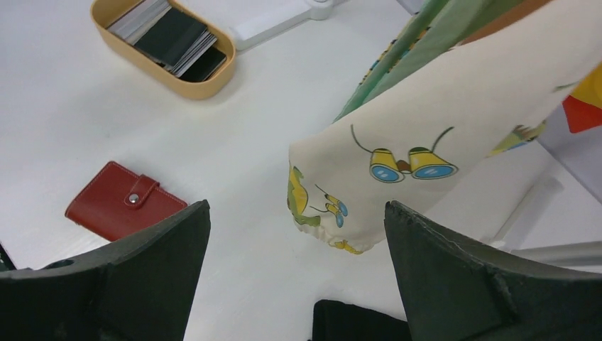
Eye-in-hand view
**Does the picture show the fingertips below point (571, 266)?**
nope

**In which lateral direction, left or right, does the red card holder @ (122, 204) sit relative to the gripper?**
left

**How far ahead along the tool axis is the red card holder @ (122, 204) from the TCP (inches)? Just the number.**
4.0

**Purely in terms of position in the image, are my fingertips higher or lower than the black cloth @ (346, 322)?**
higher

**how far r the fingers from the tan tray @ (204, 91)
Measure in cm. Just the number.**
31.0

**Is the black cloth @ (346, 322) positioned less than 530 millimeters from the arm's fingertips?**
yep

